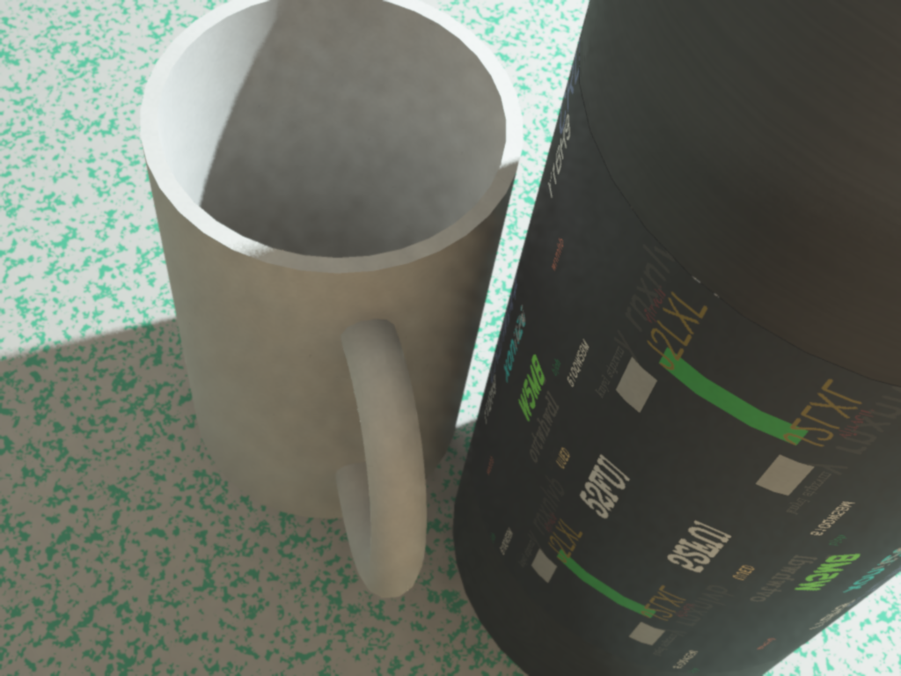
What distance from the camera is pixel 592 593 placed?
0.205m

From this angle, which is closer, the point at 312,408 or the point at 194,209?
the point at 194,209

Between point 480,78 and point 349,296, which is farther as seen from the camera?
point 480,78

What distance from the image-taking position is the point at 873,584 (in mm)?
187

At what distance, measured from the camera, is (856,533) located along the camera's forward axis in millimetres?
158

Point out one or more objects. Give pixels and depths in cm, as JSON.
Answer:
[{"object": "mug", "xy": [332, 180], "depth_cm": 26.4}]

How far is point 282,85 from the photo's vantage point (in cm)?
23.4

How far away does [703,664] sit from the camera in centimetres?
21.7

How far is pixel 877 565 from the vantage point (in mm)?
173

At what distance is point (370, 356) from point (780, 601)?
78 mm

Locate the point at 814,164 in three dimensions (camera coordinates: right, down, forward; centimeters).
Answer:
(3.4, -1.6, 10.6)

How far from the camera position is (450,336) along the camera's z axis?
22.0cm

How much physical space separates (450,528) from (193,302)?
96 mm

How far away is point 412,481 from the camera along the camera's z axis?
19.0cm

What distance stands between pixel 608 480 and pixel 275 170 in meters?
0.120

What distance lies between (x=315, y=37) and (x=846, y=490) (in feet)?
0.446

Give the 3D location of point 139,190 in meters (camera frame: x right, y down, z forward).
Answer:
(-0.087, -0.041, 0.317)

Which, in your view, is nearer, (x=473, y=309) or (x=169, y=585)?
(x=473, y=309)
